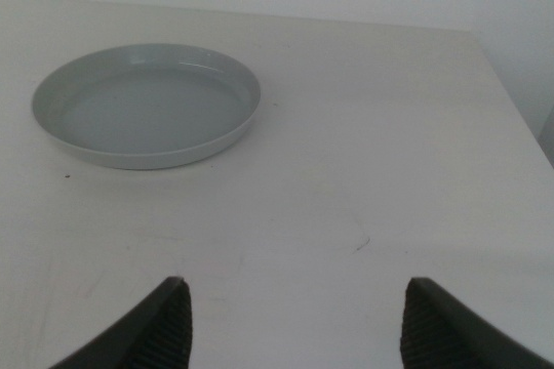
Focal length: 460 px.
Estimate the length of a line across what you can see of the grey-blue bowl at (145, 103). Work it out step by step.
Real size ≈ 17.9 cm
Opposite edges: (32, 106), (256, 106)
Size in pixels = 256 - 32 = 224 px
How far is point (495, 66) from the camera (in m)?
0.624
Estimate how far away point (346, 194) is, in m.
0.341
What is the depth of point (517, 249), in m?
0.308
